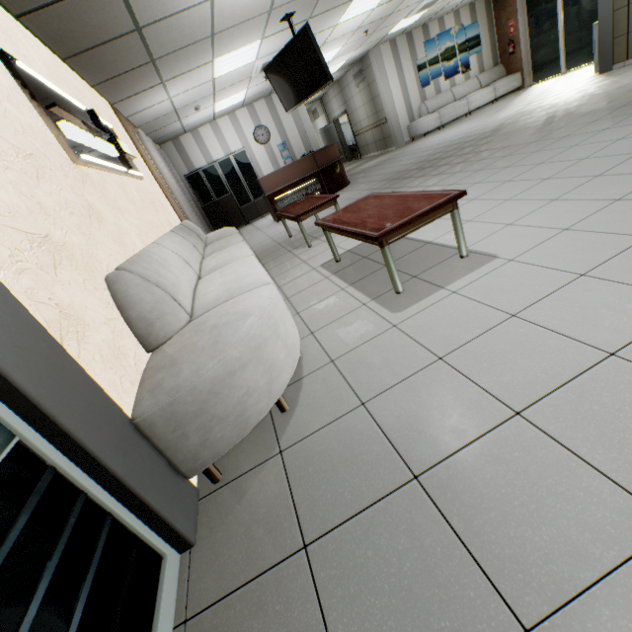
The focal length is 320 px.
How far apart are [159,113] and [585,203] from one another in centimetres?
819

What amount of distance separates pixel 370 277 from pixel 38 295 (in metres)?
2.44

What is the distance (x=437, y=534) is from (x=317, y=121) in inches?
815

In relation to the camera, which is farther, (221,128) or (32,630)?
(221,128)

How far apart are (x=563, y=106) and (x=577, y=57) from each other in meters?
6.78

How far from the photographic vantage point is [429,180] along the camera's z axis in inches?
219

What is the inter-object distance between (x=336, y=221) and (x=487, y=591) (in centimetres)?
294

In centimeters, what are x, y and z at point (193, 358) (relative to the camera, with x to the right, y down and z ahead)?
(-60, 21, 153)

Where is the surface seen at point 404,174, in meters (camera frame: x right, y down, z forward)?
(1.97, -3.16, 7.05)

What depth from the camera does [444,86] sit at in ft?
39.4

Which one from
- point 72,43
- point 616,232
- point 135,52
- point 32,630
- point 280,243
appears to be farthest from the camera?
point 280,243

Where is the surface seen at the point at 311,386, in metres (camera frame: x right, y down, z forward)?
(-0.03, 0.45, 2.01)

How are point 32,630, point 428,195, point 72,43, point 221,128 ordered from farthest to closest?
point 221,128
point 72,43
point 428,195
point 32,630

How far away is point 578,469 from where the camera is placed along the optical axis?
3.47 feet

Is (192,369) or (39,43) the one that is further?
(39,43)

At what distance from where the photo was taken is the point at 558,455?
112cm

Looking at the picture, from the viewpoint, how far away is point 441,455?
1.29 meters

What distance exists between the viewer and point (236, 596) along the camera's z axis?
3.79ft

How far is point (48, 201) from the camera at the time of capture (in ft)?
5.87

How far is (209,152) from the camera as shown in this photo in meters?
10.5

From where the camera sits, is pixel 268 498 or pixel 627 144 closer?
pixel 268 498

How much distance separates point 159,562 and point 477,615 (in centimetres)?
118

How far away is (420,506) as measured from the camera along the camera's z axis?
1.16m
